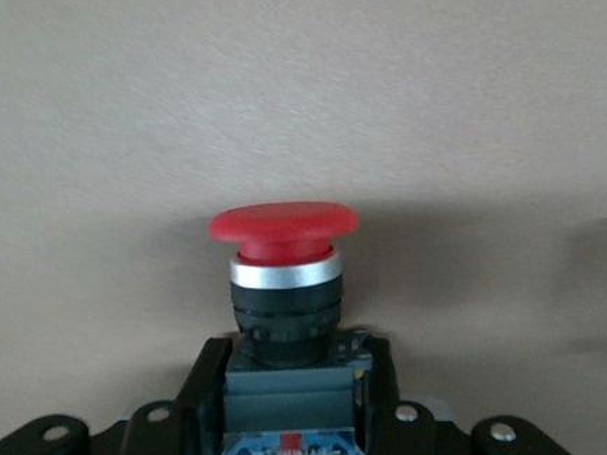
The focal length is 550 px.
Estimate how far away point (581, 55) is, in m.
0.163
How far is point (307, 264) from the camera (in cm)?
13.4
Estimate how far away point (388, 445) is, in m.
0.103
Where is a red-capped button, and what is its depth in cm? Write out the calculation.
Location: (278, 235)
Endpoints: (218, 239), (354, 228)
Size in the image = √((354 − 218)² + (239 − 228)²) = 136 px
True size ≈ 3.5 cm
Depth = focal length × true size ÷ size in the image = 550 × 3.5 ÷ 136 = 14.2 cm
